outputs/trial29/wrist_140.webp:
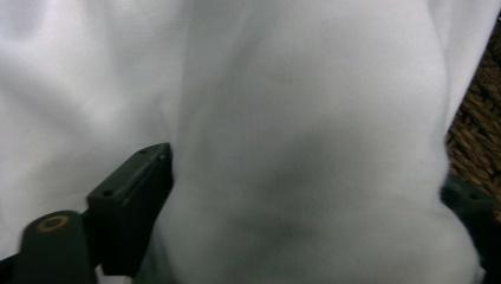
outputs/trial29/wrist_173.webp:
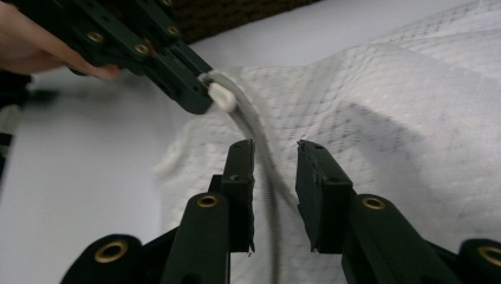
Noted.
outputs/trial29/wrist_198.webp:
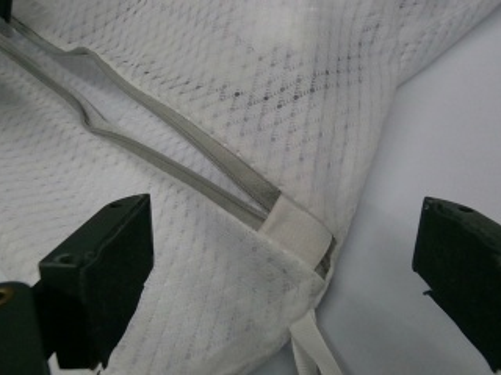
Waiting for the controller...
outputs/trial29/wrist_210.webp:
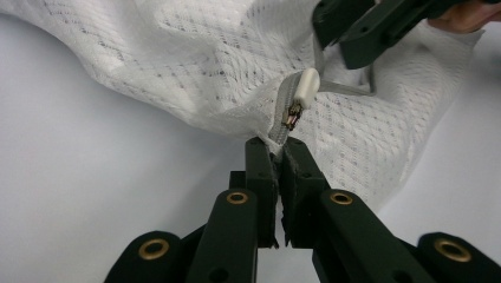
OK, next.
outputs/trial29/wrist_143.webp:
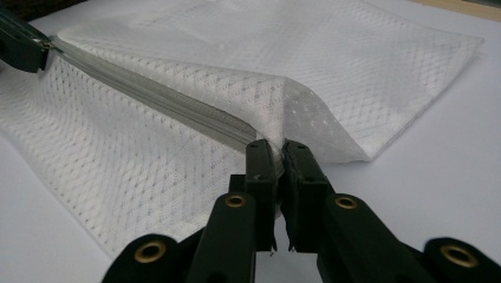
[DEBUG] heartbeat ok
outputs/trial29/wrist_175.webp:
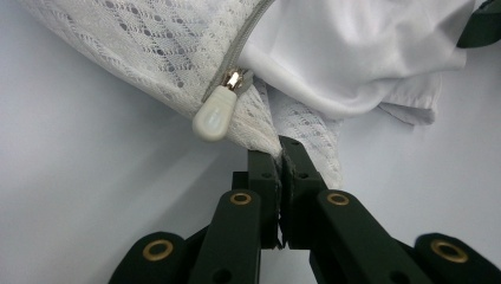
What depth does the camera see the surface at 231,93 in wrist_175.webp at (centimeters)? The depth is 7.4 cm.
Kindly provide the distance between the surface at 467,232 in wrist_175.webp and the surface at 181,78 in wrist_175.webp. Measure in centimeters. The distance is about 15.5 cm.
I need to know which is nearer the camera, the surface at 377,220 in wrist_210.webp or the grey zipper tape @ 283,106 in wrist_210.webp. Going with the surface at 377,220 in wrist_210.webp.
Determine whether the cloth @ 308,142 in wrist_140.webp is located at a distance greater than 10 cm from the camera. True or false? False.
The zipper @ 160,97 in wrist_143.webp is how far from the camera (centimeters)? It's 14.1 cm away.
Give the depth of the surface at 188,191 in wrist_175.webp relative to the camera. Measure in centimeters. Estimated at 10.8 cm.
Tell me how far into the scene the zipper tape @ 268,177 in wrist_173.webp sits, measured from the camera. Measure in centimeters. Roughly 15.7 cm.
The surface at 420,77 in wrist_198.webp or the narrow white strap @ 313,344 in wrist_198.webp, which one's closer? Going with the narrow white strap @ 313,344 in wrist_198.webp.
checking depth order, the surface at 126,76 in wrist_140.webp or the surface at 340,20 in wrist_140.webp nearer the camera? Should be the surface at 340,20 in wrist_140.webp.
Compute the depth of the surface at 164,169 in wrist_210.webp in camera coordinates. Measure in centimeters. Around 15.0 cm.
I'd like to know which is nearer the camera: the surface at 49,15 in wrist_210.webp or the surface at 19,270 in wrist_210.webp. The surface at 19,270 in wrist_210.webp is closest.
